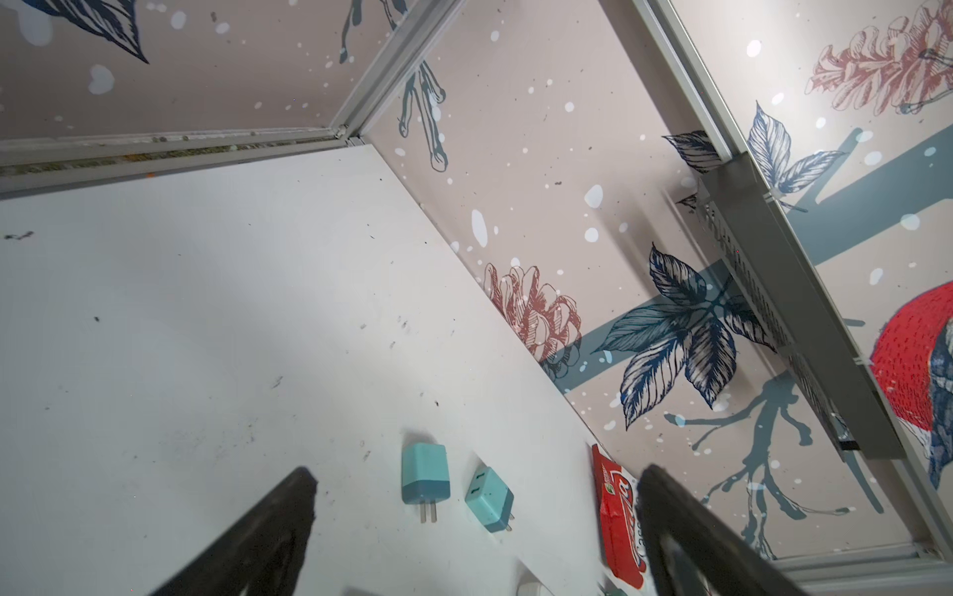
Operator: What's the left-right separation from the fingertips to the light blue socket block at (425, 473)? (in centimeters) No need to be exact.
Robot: Left 4 cm
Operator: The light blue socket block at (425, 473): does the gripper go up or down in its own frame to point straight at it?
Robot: Down
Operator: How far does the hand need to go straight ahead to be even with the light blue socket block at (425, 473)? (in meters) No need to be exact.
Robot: Approximately 0.15 m
